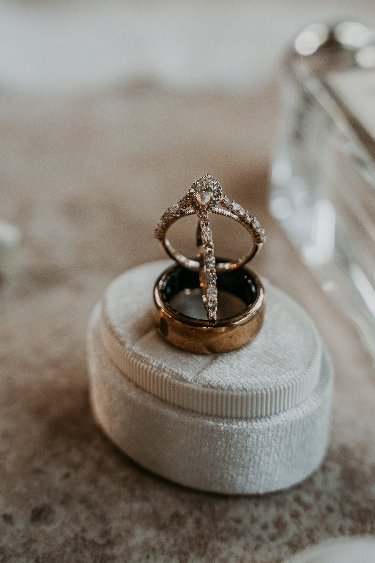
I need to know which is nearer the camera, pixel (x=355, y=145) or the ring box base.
The ring box base
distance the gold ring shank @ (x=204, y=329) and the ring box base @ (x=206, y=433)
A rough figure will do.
0.02 m
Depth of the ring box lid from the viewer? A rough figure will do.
0.17 m
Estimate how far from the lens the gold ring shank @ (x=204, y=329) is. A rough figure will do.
0.17 m
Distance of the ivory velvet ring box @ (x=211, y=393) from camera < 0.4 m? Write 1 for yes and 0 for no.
1
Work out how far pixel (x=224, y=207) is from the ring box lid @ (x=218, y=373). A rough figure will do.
0.03 m
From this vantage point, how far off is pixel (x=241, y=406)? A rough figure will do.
0.17 m
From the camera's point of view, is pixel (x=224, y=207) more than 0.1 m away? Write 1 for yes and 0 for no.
1
